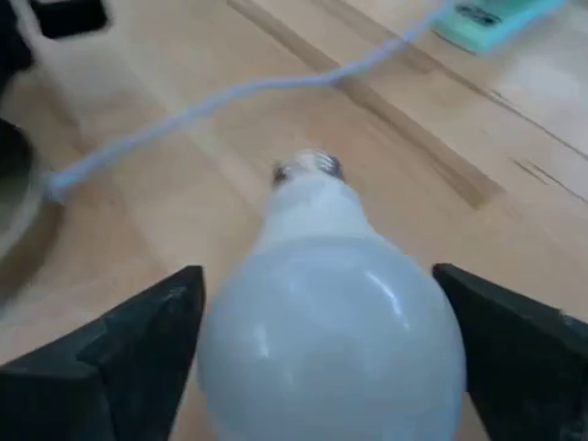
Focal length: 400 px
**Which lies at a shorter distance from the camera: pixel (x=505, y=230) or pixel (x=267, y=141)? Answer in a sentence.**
In the comparison between pixel (x=505, y=230) and pixel (x=267, y=141), the closer to the camera is pixel (x=505, y=230).

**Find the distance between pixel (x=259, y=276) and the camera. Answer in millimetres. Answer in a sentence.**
The distance between the camera and pixel (x=259, y=276) comes out to 81 mm.

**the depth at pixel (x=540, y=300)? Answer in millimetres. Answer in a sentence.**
The camera depth at pixel (x=540, y=300) is 139 mm.

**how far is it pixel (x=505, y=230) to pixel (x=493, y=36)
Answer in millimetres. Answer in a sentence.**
The actual distance between pixel (x=505, y=230) and pixel (x=493, y=36) is close to 122 mm.

